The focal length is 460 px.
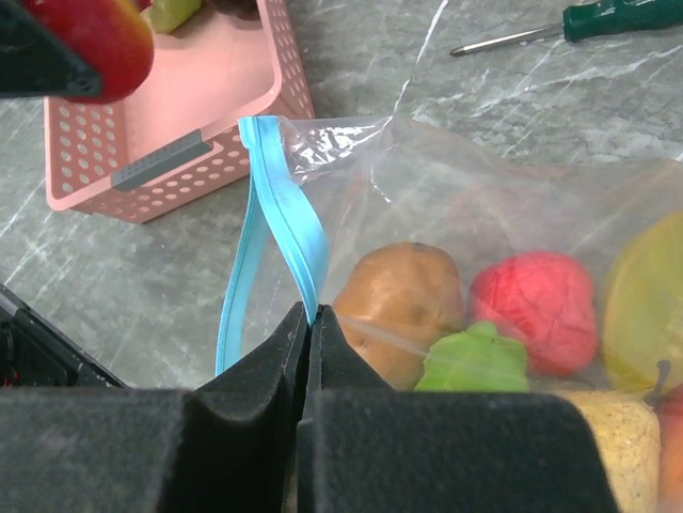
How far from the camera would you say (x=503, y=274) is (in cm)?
25.2

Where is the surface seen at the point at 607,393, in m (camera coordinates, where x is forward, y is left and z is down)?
(0.222, -0.127, 0.065)

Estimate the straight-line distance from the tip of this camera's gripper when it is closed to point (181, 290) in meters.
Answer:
0.27

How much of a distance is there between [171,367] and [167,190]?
0.14m

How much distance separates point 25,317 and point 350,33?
40.6cm

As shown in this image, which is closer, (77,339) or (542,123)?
(542,123)

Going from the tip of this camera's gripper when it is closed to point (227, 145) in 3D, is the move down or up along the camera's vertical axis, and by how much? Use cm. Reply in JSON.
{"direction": "up", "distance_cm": 9.5}

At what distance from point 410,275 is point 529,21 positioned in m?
0.21

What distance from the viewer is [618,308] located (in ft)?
0.77

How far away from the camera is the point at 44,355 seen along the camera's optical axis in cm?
41.6

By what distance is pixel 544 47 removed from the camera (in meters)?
0.31

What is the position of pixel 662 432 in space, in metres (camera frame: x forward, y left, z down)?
(0.210, -0.144, 0.079)

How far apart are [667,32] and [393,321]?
249 millimetres

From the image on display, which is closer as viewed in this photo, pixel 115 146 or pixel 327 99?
pixel 327 99

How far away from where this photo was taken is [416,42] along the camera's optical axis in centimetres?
35.1

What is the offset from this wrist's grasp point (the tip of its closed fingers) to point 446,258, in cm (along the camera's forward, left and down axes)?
(11.8, -6.9, -1.7)

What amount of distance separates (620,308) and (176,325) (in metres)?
0.31

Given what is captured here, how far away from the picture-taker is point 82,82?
253 mm

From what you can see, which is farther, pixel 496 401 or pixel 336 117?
pixel 336 117

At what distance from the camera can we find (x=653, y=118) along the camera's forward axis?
0.916ft

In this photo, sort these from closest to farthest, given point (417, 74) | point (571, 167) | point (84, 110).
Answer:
point (571, 167) < point (417, 74) < point (84, 110)

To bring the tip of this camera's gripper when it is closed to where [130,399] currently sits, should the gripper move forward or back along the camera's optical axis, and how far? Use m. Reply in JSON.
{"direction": "back", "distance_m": 0.117}

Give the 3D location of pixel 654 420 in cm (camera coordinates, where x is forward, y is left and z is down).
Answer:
(20.8, -14.0, 7.3)

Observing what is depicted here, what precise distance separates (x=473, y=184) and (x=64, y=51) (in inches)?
9.89

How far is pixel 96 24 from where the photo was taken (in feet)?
0.81

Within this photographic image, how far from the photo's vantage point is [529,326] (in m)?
0.23

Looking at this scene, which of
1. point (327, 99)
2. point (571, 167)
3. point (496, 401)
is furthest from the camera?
point (327, 99)
